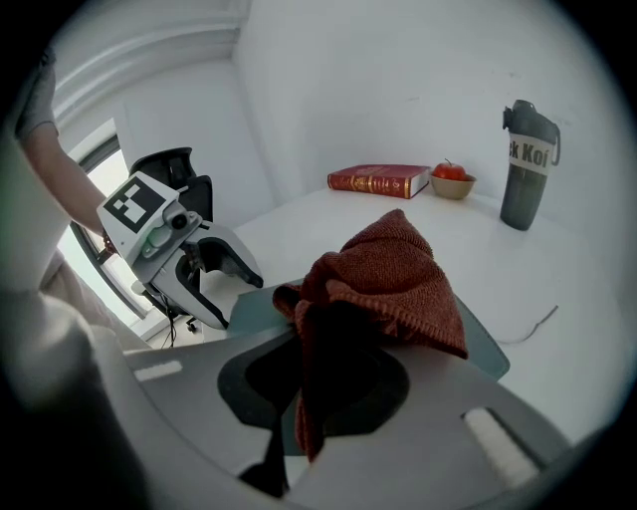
### At what distance from the camera does the spot at pixel (346, 229) appear?
[A] 16.5 cm [B] 25.9 cm
[B]

### Along the viewing direction, how far away is the spot at pixel (195, 335)?
[A] 221.7 cm [B] 150.0 cm [C] 101.5 cm
[C]

### How far apart, point to point, are the spot at pixel (195, 335) and the spot at pixel (346, 229)?
[A] 158.6 cm [B] 342.9 cm [C] 741.3 cm
[A]

### Depth reading at the spot at pixel (266, 230)?
[A] 33.8 cm [B] 19.1 cm [C] 59.8 cm [D] 105.7 cm
[A]

### distance the spot at pixel (226, 304) and the spot at pixel (424, 231)
[A] 30.7 cm [B] 21.2 cm
[A]

### In three-dimensional space, how far apart are the spot at pixel (266, 230) and the spot at pixel (240, 249)?
[A] 29.2 cm [B] 9.6 cm [C] 16.8 cm [D] 50.9 cm
[C]

### how far away is the spot at pixel (226, 304) from the camera in this shot
[A] 17.4 cm [B] 9.3 cm
[A]

